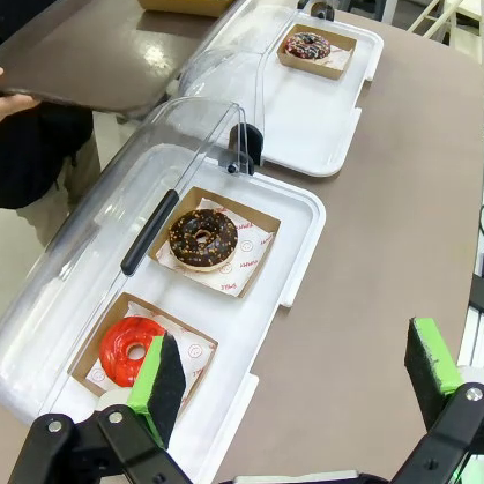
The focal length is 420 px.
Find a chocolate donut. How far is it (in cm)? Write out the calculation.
Position in the image: (203, 238)
Edge pixels: (169, 240), (237, 240)
Apparent span = 237 - 169 = 68 px
Actual span ≈ 9.3 cm
Distance from the camera = focal length * actual span / apparent span = 420 * 9.3 / 68 = 57.4 cm
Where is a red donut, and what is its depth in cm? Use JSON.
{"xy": [129, 333], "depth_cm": 48.3}
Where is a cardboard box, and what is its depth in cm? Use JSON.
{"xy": [342, 42], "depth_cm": 85.2}
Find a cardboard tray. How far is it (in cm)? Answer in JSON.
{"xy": [199, 194], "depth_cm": 60.5}
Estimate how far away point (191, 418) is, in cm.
45.3
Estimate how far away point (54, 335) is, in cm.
49.4
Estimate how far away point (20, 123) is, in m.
0.67
